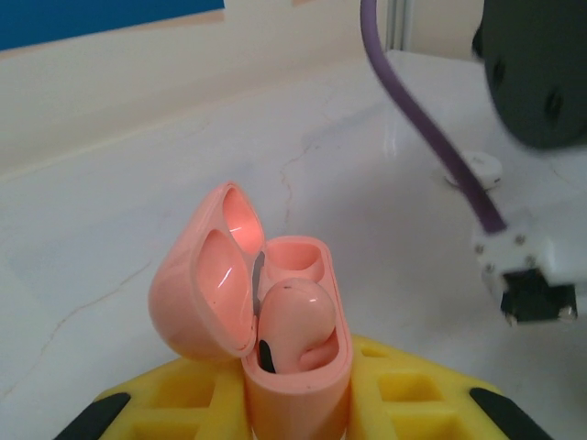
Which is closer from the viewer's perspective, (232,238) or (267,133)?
(232,238)

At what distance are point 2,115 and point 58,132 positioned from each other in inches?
2.32

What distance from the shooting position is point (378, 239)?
28.5 cm

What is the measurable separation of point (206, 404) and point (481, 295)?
214mm

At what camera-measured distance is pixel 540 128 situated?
7.9 cm

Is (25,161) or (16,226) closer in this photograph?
(16,226)

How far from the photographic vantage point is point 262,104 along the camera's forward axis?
558mm

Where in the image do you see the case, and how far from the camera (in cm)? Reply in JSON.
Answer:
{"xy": [293, 390], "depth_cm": 6.1}

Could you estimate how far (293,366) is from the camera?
0.07 meters

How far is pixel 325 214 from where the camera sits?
0.32 meters

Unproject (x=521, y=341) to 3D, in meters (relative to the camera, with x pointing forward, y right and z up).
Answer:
(0.204, 0.130, -0.071)

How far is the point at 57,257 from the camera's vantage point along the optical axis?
0.30 metres

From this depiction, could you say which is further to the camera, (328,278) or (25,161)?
(25,161)

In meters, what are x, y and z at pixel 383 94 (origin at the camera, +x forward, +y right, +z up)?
(0.544, 0.135, 0.186)

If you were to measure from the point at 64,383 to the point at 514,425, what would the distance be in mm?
239

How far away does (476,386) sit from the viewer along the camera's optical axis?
0.206 ft

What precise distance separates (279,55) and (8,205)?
0.47 meters

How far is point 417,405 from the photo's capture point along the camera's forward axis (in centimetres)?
5.8
